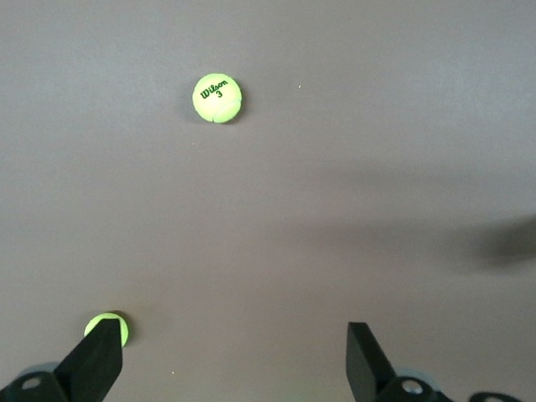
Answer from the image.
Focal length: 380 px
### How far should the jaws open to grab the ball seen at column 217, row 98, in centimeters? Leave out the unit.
6.7

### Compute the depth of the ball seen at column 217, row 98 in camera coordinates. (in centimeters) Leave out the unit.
51.9

